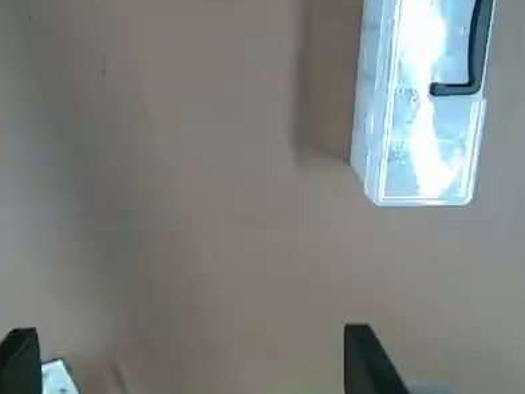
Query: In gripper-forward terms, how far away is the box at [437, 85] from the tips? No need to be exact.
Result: 36 centimeters
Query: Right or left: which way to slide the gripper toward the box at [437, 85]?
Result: Right
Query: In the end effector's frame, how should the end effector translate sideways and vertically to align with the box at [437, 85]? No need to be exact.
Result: 21 centimeters to the right / 7 centimeters up
